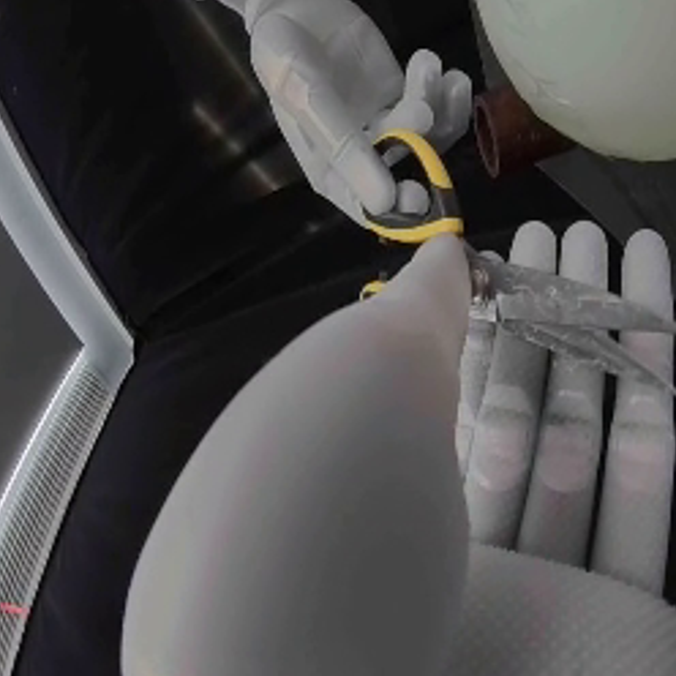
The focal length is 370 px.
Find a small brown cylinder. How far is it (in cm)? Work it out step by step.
Position in the image: (508, 134)
Endpoints: (501, 85), (532, 161)
Apparent size = √((532 - 501)² + (161 - 85)²) = 82 px
Real size ≈ 7.6 cm
Distance from the camera = focal length · real size / apparent size = 370 · 7.6 / 82 = 34.3 cm
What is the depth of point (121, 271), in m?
1.41
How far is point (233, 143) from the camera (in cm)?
114.7
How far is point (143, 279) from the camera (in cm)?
142.9
